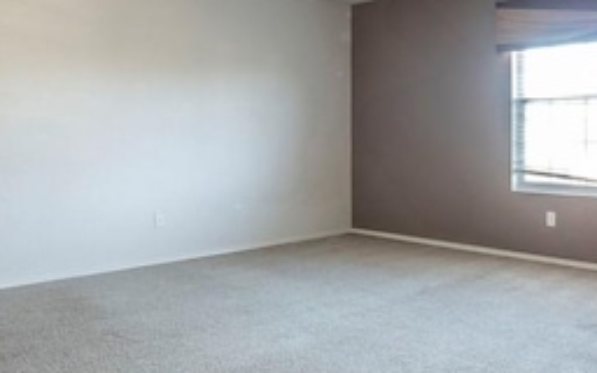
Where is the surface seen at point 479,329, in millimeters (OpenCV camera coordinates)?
(1030, 789, 3698)

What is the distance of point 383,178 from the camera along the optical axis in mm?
6738

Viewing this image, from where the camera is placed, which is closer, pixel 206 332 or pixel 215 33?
pixel 206 332

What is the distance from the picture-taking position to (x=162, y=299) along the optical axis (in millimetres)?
4453

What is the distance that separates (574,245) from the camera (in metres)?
5.24

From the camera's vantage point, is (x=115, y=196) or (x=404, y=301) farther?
(x=115, y=196)

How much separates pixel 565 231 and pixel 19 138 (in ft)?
14.3

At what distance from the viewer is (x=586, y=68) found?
5.10 meters

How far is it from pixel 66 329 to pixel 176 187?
81.1 inches

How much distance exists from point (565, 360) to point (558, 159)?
255 cm

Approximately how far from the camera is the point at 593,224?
510cm

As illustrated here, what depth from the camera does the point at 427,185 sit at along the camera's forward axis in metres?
6.30

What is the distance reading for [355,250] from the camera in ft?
19.8

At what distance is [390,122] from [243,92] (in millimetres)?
1575

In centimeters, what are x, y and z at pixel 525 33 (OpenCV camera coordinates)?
(197, -133, 534)

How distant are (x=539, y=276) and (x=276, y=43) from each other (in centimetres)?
326

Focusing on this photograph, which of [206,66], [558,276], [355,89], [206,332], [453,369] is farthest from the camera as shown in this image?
[355,89]

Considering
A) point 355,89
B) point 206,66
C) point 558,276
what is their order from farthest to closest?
point 355,89, point 206,66, point 558,276

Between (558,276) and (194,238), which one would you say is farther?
(194,238)

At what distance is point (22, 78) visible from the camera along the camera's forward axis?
4.85 m

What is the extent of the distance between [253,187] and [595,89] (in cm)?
318

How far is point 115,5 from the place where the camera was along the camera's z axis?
5.25 m

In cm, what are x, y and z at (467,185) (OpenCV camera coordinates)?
(159, -3, 595)
